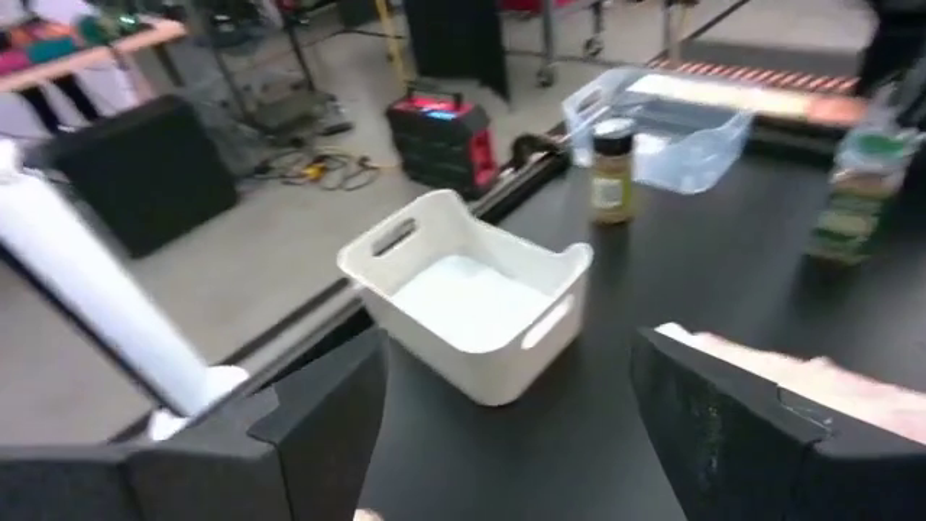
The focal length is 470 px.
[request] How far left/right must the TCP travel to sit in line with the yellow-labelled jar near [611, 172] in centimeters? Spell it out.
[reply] fourteen centimetres right
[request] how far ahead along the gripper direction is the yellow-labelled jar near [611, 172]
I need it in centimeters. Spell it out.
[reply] thirty-nine centimetres
